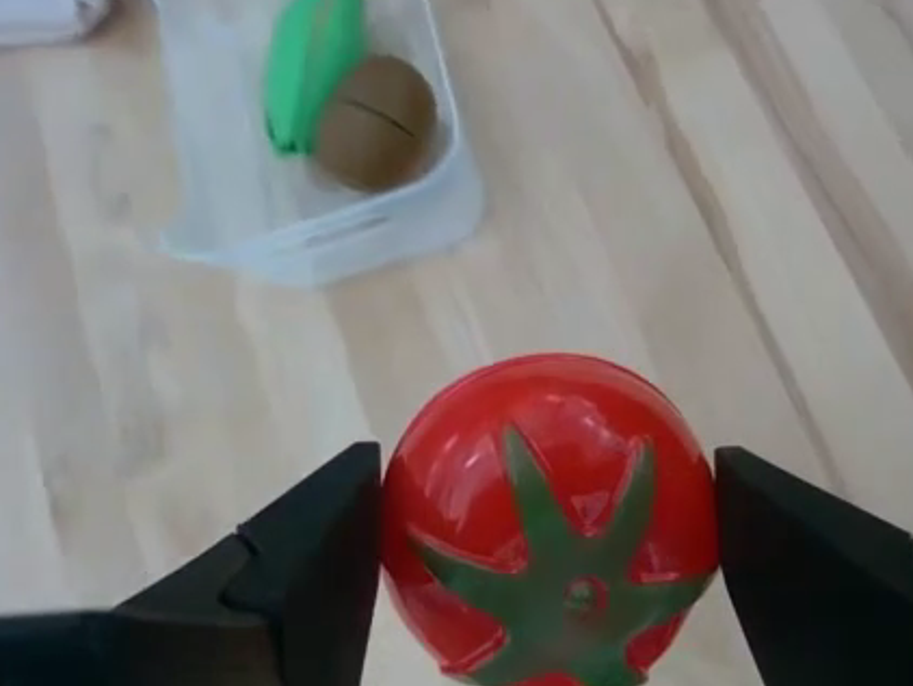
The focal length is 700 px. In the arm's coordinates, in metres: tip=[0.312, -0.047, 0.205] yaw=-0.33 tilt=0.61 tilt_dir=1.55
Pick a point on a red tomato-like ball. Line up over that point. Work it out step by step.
Red tomato-like ball: pixel (548, 522)
Where the gripper would land: (563, 486)
Offset right in the image: about 0.000 m
Offset up in the image: about -0.005 m
Image right, in the arm's axes = (cos(yaw), sin(yaw)) = (cos(-0.33), sin(-0.33)) = (0.946, -0.324)
Image up, in the arm's axes = (-sin(yaw), cos(yaw)) = (0.324, 0.946)
Move = offset right * image right + offset up * image up = 0.000 * (0.946, -0.324) + (-0.005) * (0.324, 0.946) = (-0.002, -0.005) m
Goal = tip + move = (0.312, -0.047) + (-0.002, -0.005) = (0.310, -0.052) m
Distance to move = sqrt((-0.002)^2 + (-0.005)^2) = 0.005 m
Lined up before moving (within 0.02 m)? 0.005 < 0.02, so yes
